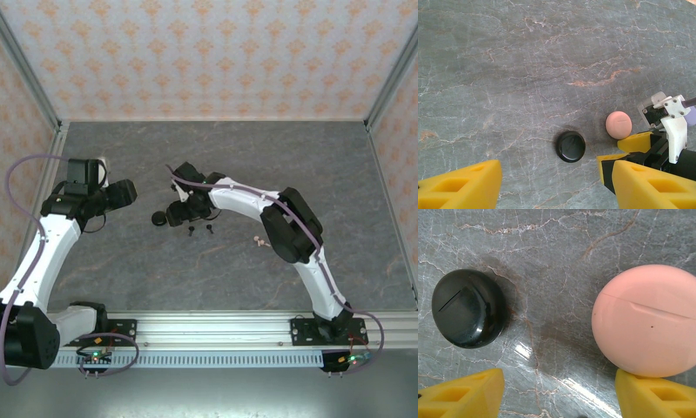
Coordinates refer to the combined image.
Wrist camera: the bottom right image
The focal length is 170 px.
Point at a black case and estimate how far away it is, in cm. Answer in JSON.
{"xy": [467, 308], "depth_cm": 9.7}
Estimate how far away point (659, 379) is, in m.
0.076
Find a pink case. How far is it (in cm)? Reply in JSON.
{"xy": [646, 320], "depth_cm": 6.9}
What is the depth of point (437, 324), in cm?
10.5
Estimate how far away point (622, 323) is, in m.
0.072
